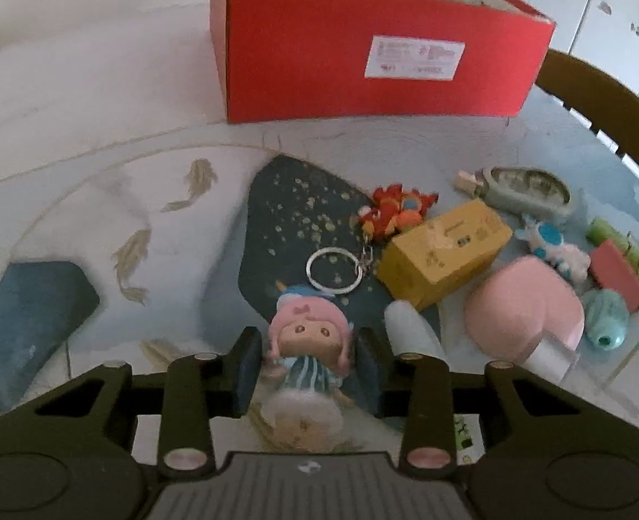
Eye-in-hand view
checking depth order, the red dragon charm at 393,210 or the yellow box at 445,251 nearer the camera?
The yellow box.
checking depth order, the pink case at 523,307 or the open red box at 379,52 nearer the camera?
The pink case.
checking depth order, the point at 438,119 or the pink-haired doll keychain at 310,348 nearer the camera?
The pink-haired doll keychain at 310,348.
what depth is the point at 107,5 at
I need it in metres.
0.868 m.
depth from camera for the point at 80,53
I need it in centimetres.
35.9 cm.
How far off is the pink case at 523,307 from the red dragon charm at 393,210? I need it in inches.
3.7 in.
